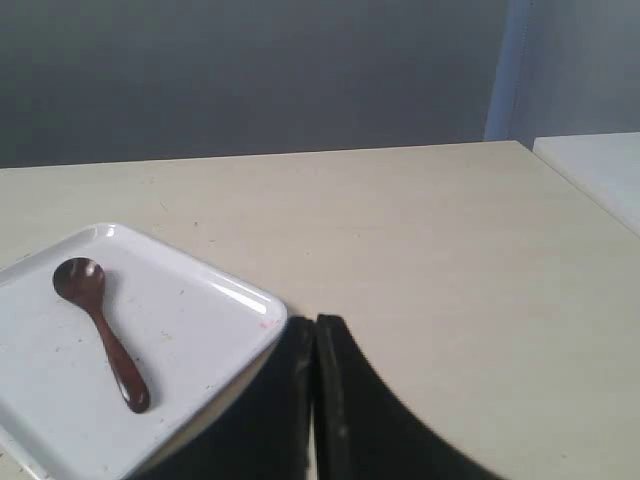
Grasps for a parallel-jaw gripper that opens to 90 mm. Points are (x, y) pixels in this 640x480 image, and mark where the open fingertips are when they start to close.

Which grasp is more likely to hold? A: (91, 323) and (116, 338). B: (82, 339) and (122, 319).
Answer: B

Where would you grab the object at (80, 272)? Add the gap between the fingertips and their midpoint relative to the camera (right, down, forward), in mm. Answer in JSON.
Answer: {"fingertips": [[83, 339], [123, 322]], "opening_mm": 31, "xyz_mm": [-168, 87, 388]}

